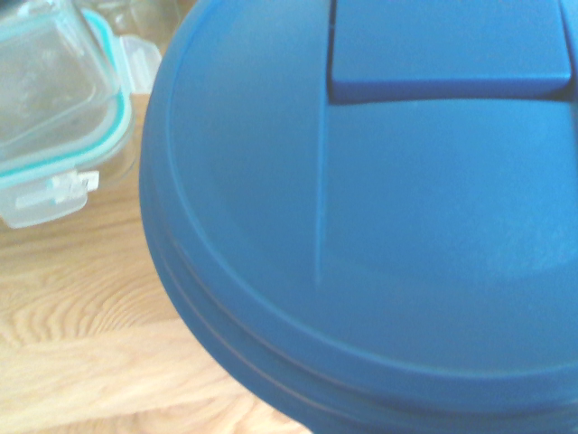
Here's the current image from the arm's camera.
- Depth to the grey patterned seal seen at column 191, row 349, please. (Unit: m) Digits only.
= can't see any grey patterned seal
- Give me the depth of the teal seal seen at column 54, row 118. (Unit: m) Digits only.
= 0.322
